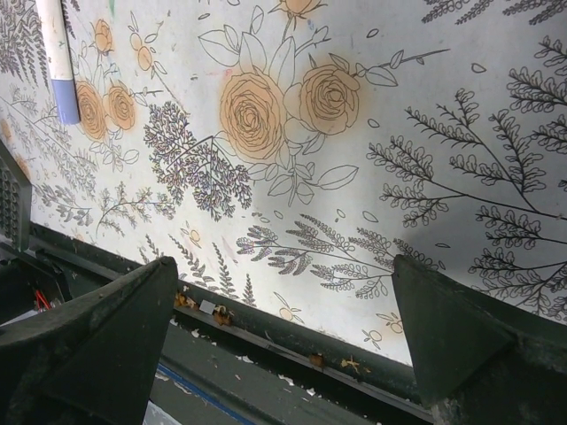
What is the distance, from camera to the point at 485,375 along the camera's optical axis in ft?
0.26

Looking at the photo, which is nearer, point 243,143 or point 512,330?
point 512,330

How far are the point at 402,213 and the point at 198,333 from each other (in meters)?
0.19

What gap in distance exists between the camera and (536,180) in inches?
4.44

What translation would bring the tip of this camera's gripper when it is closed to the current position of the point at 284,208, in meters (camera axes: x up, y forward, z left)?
(0.022, 0.031, 0.000)

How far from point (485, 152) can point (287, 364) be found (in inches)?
6.75

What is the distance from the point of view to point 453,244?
135 millimetres

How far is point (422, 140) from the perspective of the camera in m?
0.13

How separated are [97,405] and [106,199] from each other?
0.743 ft

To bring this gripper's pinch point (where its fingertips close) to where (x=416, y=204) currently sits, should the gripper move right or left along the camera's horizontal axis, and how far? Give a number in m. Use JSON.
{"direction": "right", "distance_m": 0.048}

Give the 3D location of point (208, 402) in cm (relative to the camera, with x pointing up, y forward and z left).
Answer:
(-14.7, 29.3, 5.8)

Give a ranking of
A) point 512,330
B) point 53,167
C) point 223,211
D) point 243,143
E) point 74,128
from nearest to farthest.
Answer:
1. point 512,330
2. point 243,143
3. point 223,211
4. point 74,128
5. point 53,167

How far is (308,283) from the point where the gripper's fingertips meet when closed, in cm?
4.2

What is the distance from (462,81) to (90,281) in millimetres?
362

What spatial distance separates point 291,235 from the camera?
18.3 cm

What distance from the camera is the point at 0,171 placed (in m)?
0.39

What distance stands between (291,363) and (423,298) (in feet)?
0.46

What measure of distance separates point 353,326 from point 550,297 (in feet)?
0.27

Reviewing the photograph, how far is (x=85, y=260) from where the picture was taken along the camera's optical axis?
1.257 ft

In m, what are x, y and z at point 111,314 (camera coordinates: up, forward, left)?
(-0.025, 0.094, 0.043)

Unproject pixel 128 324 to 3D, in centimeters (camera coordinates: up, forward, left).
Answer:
(-3.0, 10.3, 4.2)

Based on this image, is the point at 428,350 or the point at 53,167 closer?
the point at 428,350

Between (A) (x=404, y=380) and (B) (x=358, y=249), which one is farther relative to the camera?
(A) (x=404, y=380)

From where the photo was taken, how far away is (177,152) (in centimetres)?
21.5

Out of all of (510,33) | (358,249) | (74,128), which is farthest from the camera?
(74,128)

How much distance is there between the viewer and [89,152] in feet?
0.92

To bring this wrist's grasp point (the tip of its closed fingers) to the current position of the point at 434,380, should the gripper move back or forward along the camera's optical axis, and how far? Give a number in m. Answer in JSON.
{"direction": "back", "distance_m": 0.043}
